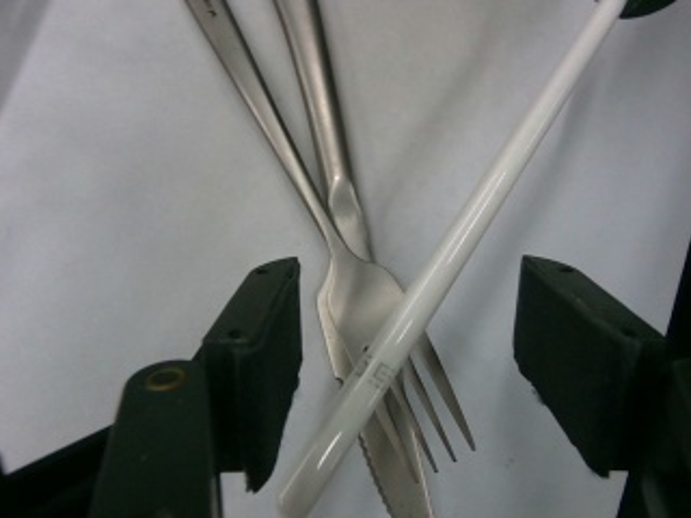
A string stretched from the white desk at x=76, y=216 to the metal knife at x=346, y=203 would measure 3 in.
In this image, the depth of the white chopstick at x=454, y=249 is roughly 4 in.
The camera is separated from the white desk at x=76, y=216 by 6 in.
